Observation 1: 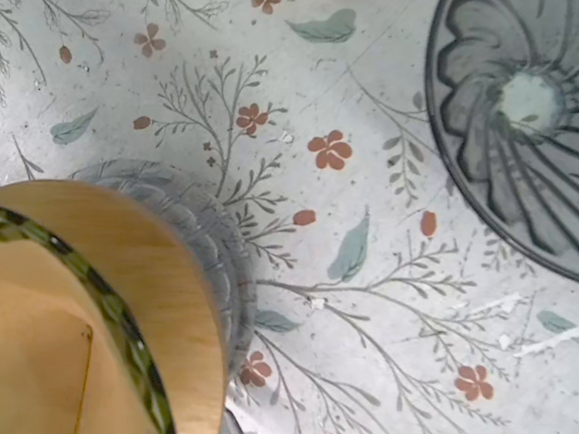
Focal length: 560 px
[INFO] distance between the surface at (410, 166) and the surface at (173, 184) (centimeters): 10.0
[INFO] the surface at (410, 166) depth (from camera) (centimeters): 25.5
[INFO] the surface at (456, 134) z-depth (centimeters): 17.7
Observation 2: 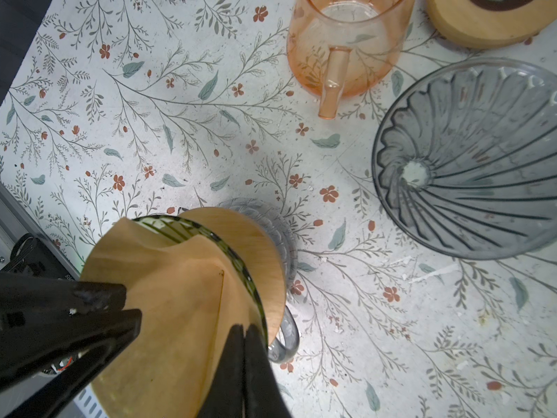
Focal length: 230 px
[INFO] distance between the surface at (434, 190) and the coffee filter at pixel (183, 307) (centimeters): 21.8
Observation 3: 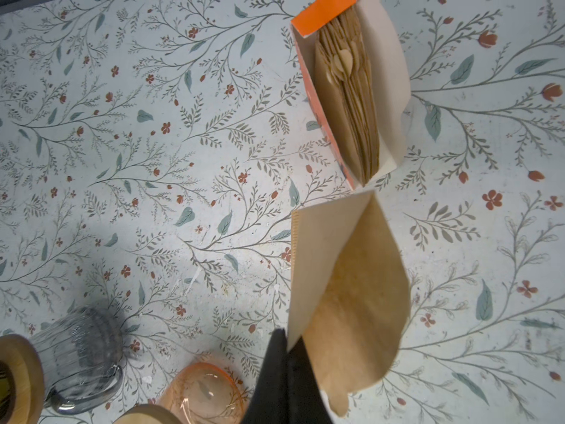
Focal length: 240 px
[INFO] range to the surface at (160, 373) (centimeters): 32.2
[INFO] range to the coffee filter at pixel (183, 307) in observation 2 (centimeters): 13.8
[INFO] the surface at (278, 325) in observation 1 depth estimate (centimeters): 25.7
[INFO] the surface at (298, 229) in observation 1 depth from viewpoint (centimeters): 25.5
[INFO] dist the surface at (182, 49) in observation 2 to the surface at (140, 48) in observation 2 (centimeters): 5.9
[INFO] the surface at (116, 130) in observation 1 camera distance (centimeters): 25.1
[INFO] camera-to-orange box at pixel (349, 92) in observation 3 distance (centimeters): 17.8
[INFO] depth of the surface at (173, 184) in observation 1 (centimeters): 24.7
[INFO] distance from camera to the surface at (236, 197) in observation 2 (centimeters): 25.7
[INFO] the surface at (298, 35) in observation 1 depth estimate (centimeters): 25.1
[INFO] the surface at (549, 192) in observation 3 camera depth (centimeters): 20.9
